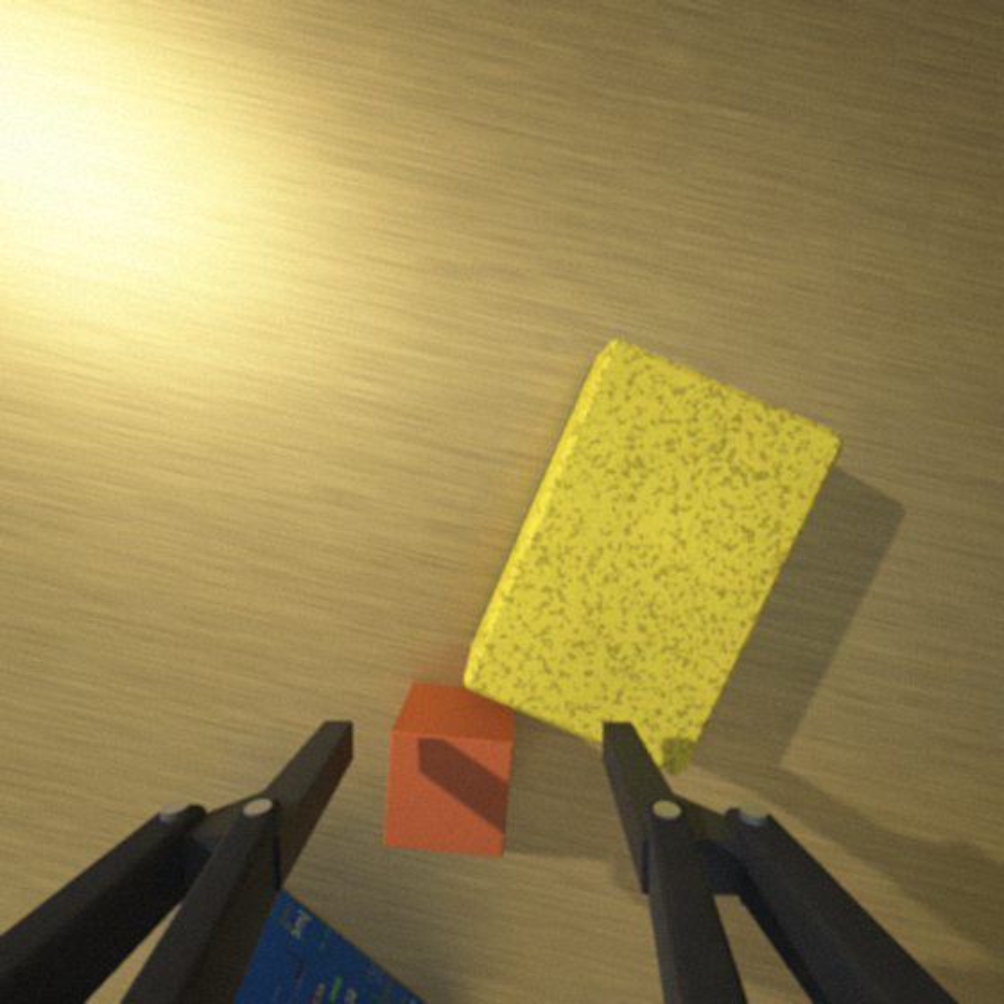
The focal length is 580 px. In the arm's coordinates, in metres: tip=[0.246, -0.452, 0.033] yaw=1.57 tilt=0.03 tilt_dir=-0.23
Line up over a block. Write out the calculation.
Block: at (449, 771)
Spot straight below the gripper: (488, 659)
Gap right in the picture ≈ -0.010 m
Gap up in the picture ≈ -0.020 m
Picture right, in the arm's axes = (cos(yaw), sin(yaw)) = (cos(1.57), sin(1.57)) = (0.001, 1.000)
Picture up, in the arm's axes = (-sin(yaw), cos(yaw)) = (-1.000, 0.001)
Move = gap right × picture right + gap up × picture up = -0.010 × (0.001, 1.000) + (-0.020) × (-1.000, 0.001) = (0.020, -0.010) m
Target = tip + move = (0.246, -0.452) + (0.020, -0.010) = (0.266, -0.462) m
Distance to move = √(0.020² + (-0.010)²) = 0.022 m
Already lined up (within 0.02 m)? 0.022 ≥ 0.02, so no
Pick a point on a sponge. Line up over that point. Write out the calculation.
Sponge: at (648, 553)
Spot straight below the gripper: (488, 659)
Gap right in the picture ≈ 0.046 m
Gap up in the picture ≈ 0.044 m
Picture right, in the arm's axes = (cos(yaw), sin(yaw)) = (cos(1.57), sin(1.57)) = (0.001, 1.000)
Picture up, in the arm's axes = (-sin(yaw), cos(yaw)) = (-1.000, 0.001)
Move = gap right × picture right + gap up × picture up = 0.046 × (0.001, 1.000) + 0.044 × (-1.000, 0.001) = (-0.044, 0.046) m
Target = tip + move = (0.246, -0.452) + (-0.044, 0.046) = (0.202, -0.406) m
Distance to move = √((-0.044)² + 0.046²) = 0.064 m
Already lined up (within 0.02 m)? 0.064 ≥ 0.02, so no
